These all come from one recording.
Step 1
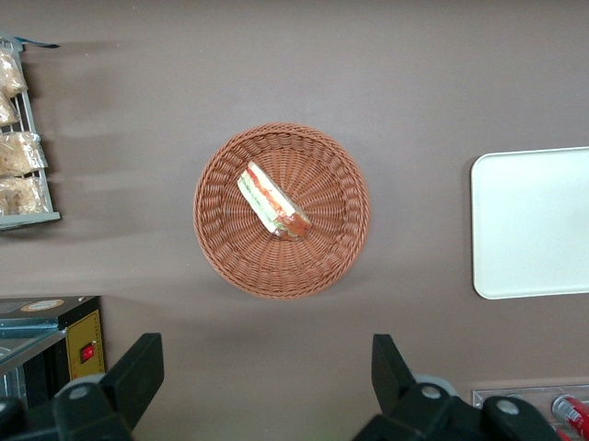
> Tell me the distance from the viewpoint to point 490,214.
~25.2 inches.
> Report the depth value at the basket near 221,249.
~24.6 inches.
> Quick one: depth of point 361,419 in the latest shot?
~26.8 inches.
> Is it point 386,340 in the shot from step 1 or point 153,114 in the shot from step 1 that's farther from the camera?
Point 153,114 in the shot from step 1.
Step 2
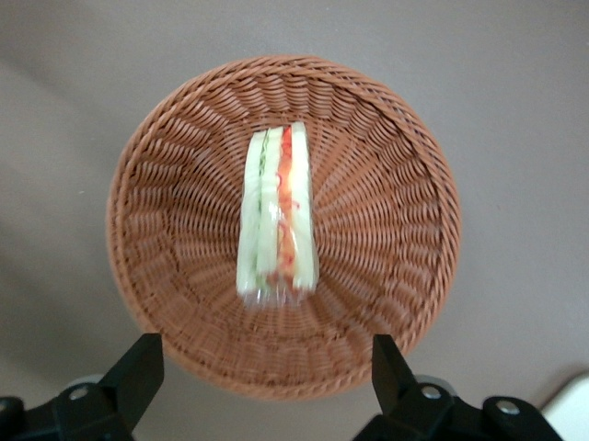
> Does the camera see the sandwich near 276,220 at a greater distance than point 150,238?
No.
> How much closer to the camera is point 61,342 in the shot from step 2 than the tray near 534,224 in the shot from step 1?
10.7 inches.
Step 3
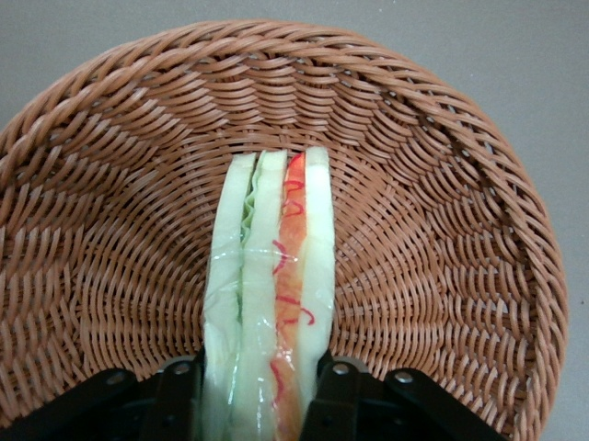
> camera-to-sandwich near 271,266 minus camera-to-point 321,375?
~0.8 inches.
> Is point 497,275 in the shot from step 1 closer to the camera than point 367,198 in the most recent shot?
No.
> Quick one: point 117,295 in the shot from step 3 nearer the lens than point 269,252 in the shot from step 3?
No.
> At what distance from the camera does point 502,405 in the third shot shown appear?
~3.7 inches.
